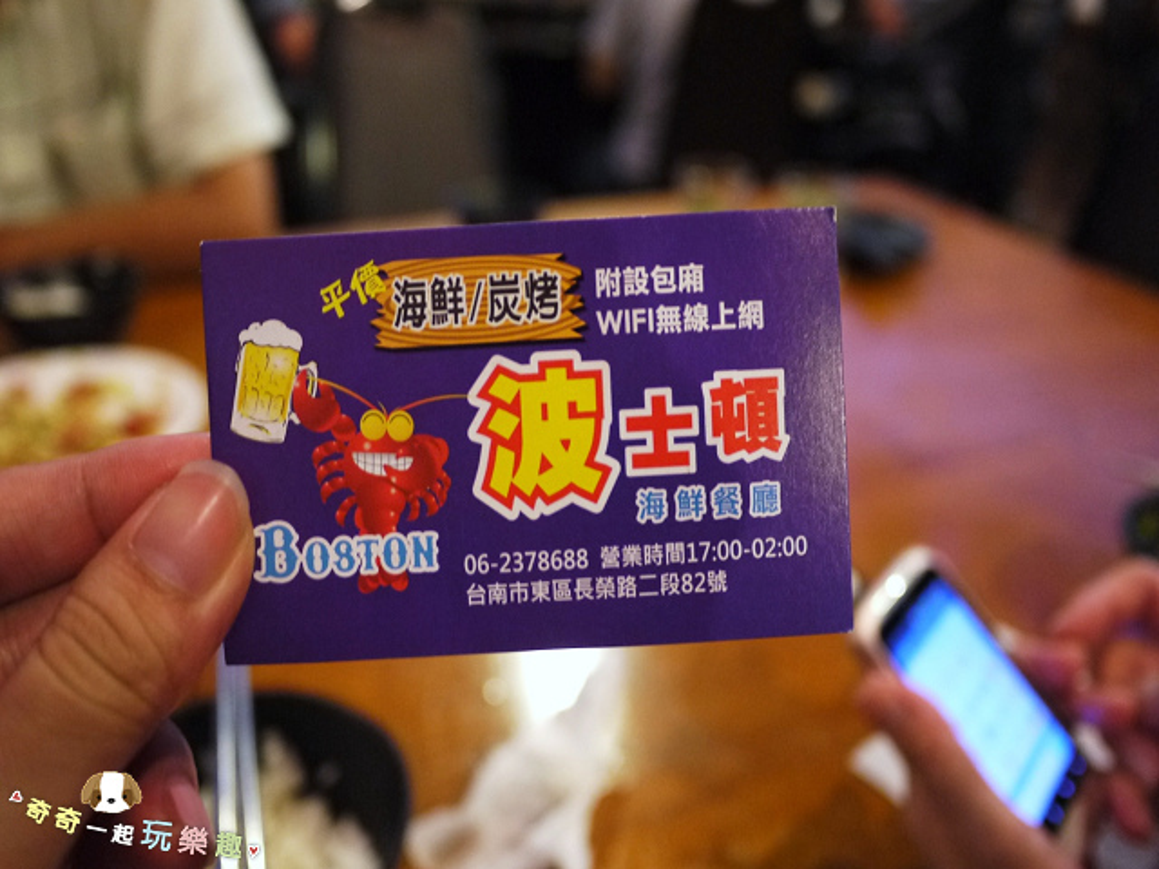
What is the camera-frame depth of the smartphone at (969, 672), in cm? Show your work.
Opposite edges: (879, 577), (1077, 792)
Actual size parallel to the image plane ≈ 12.5 cm
Apparent size = √((1077 - 879)² + (792 - 577)²) = 292 px
Focal length ≈ 940 px
Depth = focal length · actual size / apparent size = 940 · 12.5 / 292 = 40.2 cm
